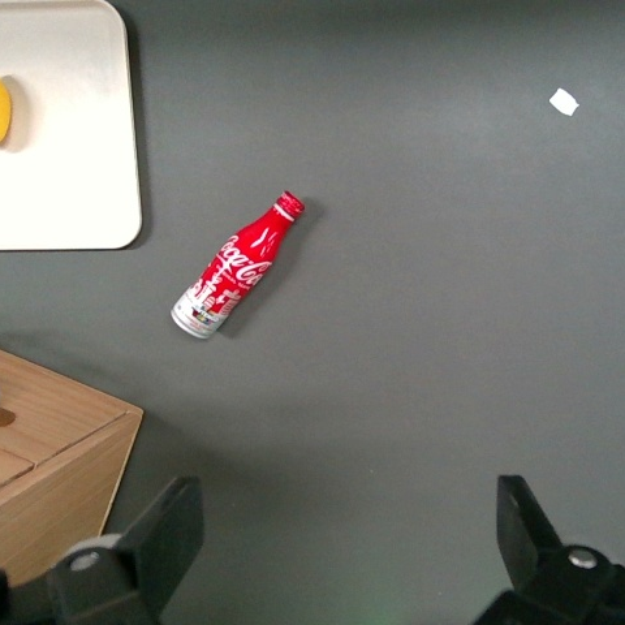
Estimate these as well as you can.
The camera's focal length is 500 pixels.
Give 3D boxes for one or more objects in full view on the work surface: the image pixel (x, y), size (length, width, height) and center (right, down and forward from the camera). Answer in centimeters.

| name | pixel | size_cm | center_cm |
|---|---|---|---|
| red Coca-Cola bottle | [244, 259] | [18.4, 4.9, 5.6] | [-7.3, -5.0, 56.0] |

